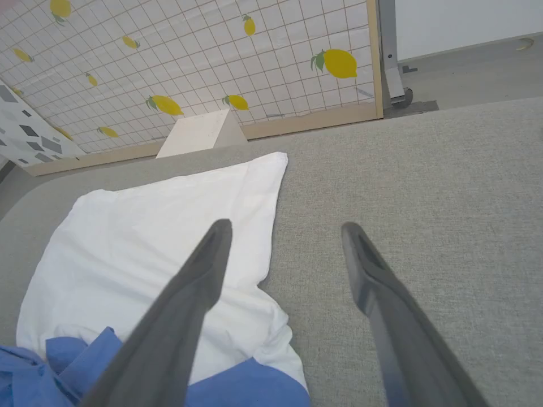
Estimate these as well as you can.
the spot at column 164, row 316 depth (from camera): 0.066 m
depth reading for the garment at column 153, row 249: 0.317 m
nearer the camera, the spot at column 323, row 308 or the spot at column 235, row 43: The spot at column 323, row 308
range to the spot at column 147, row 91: 0.951 m
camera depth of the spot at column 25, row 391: 0.197 m
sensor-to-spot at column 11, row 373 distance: 0.209 m
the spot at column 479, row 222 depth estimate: 0.217 m
